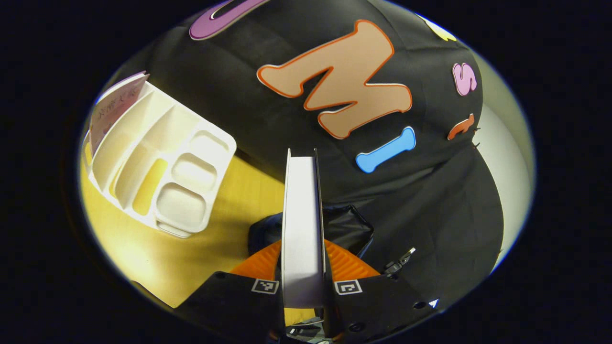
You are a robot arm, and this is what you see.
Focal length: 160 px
**Question:** what is distance of the book at (301, 230) to the camera
Give it in meters. Round it. Format: JSON
**Answer:** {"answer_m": 0.12}

**Question:** What depth would a depth sensor at the camera report for the point at (259, 231) in meters? Round it. Format: JSON
**Answer:** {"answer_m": 0.39}

**Question:** For this image, determine the depth of the point at (435, 188). Give it in meters. Round it. Format: JSON
**Answer:** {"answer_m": 0.77}

**Question:** From where this photo was taken, how far away is the point at (358, 280) in meters? Round it. Format: JSON
**Answer:** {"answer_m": 0.06}

**Question:** what depth is the point at (292, 178) at
Give it in meters. Round it. Format: JSON
**Answer:** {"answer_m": 0.15}

**Question:** The point at (382, 120) is how far from the camera in meters? Round it. Format: JSON
**Answer:** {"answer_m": 0.42}

